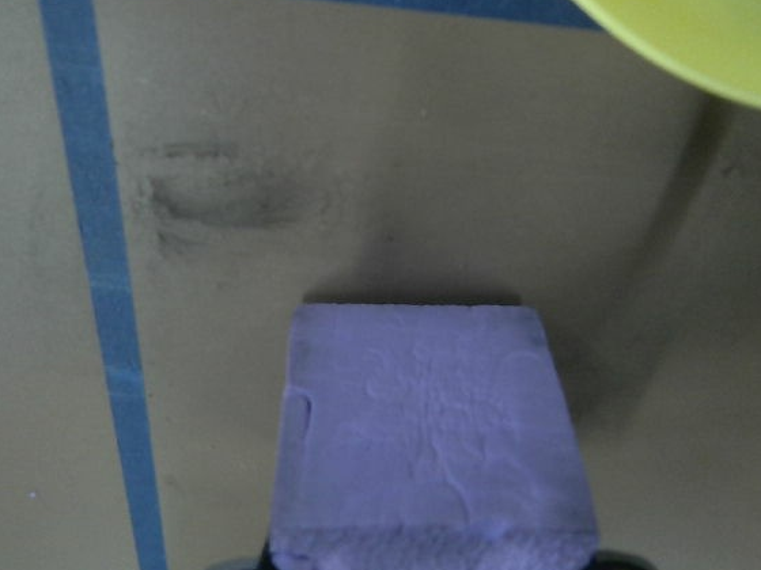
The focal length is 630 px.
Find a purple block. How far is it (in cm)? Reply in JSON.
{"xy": [432, 493], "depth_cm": 10.7}
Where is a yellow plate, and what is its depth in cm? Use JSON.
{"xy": [712, 21], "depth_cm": 10.7}
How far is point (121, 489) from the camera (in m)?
0.199
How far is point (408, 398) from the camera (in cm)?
12.3
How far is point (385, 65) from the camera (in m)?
0.123
